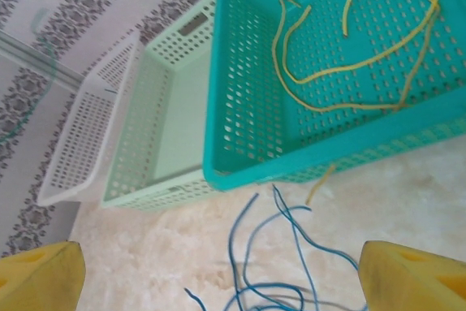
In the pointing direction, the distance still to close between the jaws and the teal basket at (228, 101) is 25.6 centimetres.
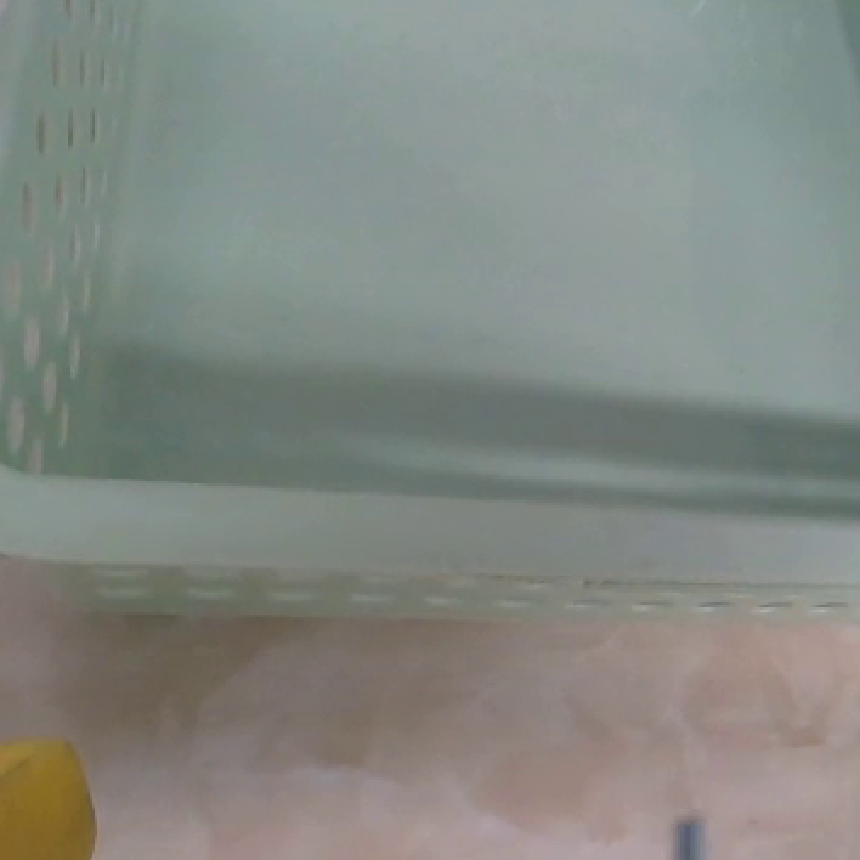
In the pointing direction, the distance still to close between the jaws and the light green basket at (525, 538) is 4.7 centimetres.
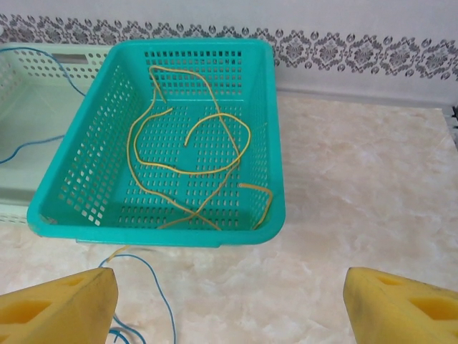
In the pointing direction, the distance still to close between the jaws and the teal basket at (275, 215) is 16.1 centimetres.
